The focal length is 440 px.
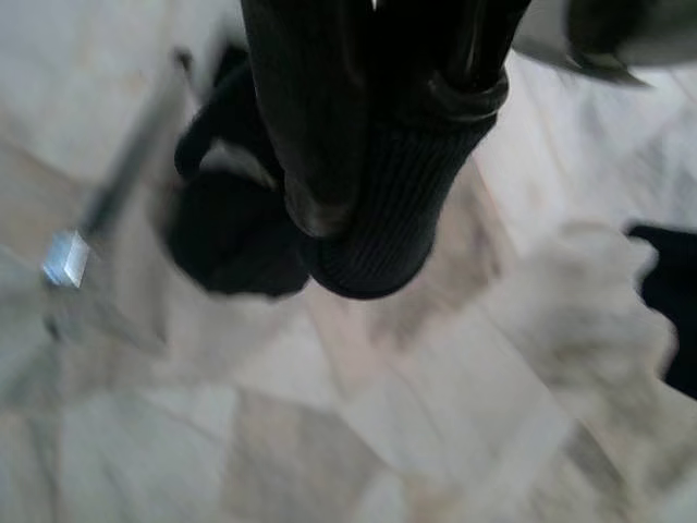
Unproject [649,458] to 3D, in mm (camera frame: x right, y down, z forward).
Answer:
(580, 386, 851)

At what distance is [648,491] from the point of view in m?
0.850

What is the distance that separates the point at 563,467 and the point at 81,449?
0.921 m

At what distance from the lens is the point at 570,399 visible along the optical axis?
2.796 ft

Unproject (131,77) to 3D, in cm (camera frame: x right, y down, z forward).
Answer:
(-34.7, -28.7, 70.9)

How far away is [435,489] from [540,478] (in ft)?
0.678

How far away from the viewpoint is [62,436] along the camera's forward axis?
2.737 feet

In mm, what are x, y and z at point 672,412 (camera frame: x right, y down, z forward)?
(624, 298, 851)

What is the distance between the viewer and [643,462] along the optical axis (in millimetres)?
851

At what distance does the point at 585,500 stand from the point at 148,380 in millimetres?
859

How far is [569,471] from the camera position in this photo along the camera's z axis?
85.4cm

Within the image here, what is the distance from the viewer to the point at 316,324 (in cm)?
78.8

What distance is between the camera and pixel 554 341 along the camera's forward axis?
2.758ft

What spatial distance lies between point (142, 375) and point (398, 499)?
53.2 centimetres

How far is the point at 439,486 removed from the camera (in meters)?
0.846

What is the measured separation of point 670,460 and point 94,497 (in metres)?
1.099

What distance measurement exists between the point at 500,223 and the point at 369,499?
0.568 m

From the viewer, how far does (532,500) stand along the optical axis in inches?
33.60
